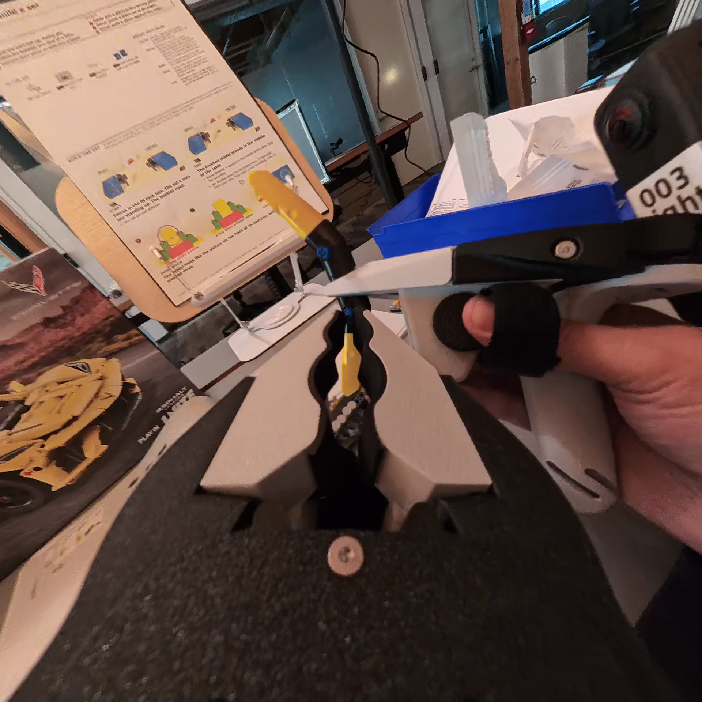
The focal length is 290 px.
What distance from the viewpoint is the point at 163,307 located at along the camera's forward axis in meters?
0.43

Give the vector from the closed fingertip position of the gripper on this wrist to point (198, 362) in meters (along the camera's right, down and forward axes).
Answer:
(-0.313, 0.038, 0.453)

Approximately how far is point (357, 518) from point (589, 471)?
0.15 meters

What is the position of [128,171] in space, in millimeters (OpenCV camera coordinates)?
(-312, -251, 413)

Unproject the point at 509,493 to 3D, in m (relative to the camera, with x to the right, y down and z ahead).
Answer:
(0.034, 0.031, 0.063)

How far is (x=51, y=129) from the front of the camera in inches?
15.39

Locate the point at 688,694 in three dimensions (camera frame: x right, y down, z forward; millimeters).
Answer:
(120, 122, 104)

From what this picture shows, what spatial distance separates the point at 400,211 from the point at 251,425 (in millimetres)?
477

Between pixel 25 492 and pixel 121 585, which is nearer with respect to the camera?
pixel 121 585

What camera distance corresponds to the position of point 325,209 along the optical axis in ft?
1.60

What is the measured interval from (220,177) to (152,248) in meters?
0.15

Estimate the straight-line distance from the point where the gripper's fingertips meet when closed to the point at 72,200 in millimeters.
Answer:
483

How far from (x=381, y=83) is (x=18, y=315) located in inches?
197.39

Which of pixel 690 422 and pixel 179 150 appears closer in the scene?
pixel 690 422

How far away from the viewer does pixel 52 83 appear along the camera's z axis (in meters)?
0.40

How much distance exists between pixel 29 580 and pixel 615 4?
7.33 meters

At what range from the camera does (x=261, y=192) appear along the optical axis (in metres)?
0.14

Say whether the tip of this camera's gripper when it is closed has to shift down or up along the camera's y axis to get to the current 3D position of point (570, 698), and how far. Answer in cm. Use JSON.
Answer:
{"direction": "down", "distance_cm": 5.8}

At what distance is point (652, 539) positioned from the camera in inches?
5.89

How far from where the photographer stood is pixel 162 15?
43.6cm

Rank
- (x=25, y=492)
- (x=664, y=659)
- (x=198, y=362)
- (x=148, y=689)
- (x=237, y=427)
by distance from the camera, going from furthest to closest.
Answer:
(x=198, y=362), (x=25, y=492), (x=664, y=659), (x=237, y=427), (x=148, y=689)

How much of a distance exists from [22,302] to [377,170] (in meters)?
0.69

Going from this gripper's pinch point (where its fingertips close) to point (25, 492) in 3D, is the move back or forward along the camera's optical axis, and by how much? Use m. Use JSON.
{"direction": "forward", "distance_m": 0.189}

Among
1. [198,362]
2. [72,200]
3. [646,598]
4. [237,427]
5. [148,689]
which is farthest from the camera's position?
[198,362]

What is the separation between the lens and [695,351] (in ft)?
0.29

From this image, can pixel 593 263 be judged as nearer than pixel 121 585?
No

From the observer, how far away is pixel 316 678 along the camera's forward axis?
3.8 cm
